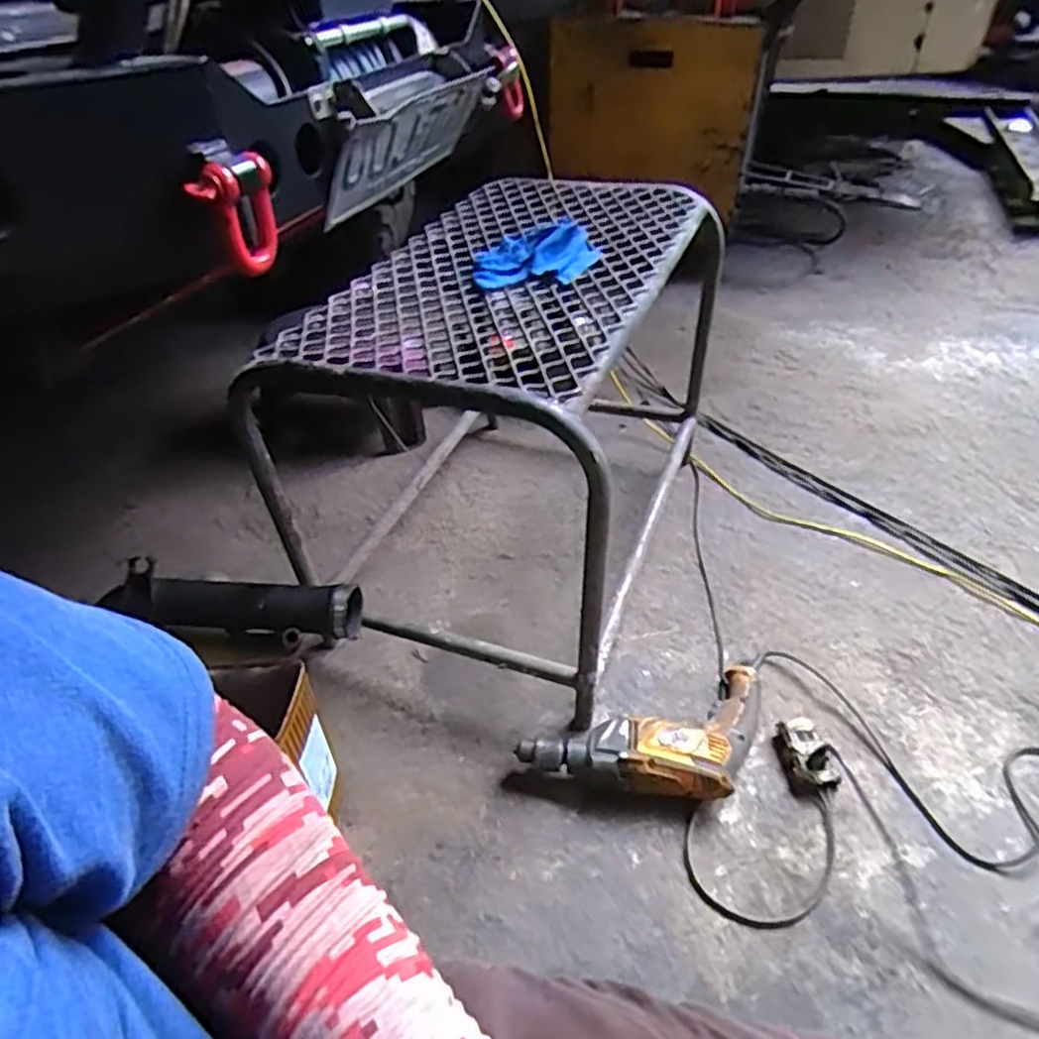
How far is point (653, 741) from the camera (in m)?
0.833
